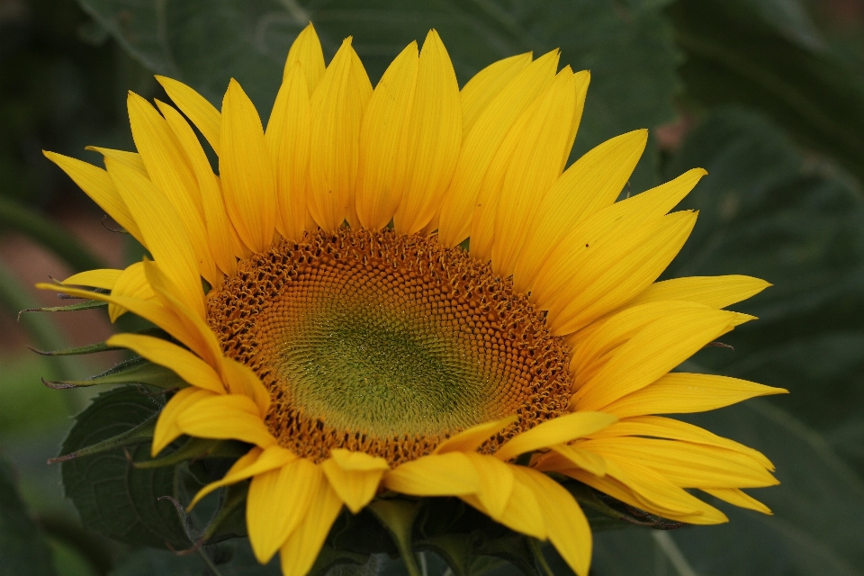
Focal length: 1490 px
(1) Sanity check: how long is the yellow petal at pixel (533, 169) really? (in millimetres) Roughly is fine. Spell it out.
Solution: Sixty-eight millimetres.
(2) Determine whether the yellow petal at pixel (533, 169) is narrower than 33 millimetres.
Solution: Yes.
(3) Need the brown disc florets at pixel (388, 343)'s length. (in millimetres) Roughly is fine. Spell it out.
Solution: One hundred seventeen millimetres.
